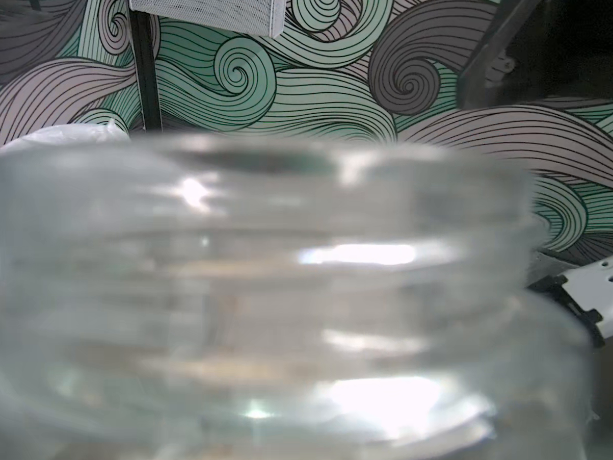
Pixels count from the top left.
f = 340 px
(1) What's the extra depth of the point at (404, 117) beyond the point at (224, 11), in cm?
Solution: 11.1 centimetres
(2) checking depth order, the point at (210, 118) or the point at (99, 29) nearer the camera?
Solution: the point at (99, 29)
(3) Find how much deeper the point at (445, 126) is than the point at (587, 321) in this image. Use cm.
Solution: 25.8 centimetres
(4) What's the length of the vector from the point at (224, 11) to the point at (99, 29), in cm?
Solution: 24.9 centimetres
